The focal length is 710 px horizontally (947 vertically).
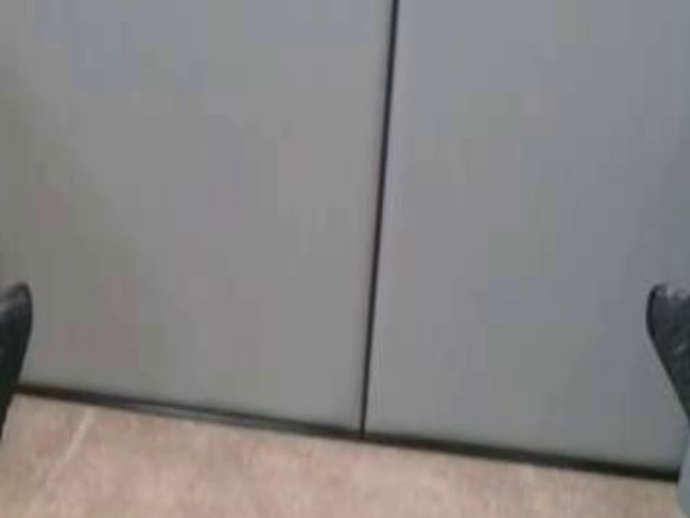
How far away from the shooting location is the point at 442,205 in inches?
34.06

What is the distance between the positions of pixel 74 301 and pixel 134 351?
95 millimetres

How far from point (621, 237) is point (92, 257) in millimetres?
659

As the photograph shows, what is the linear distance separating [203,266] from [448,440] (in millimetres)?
367

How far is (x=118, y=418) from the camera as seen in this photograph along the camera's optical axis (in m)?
0.93

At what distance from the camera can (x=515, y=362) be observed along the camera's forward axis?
0.91m

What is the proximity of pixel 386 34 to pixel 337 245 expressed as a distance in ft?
0.66

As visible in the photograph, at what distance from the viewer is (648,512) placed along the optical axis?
890mm

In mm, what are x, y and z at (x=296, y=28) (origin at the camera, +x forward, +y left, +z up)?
(816, 58, 199)

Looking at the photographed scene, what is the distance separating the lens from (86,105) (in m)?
0.85

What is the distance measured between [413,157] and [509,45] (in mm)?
140

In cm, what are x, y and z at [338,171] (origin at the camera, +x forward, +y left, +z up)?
(86.0, 1.1, 7.9)

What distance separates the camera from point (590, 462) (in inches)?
37.27

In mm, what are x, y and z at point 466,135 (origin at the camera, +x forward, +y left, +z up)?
(840, -138, 107)

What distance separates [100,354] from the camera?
94.4cm

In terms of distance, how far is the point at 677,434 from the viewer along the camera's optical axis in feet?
3.05

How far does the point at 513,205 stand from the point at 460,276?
91mm

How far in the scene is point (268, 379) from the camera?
94.1 centimetres
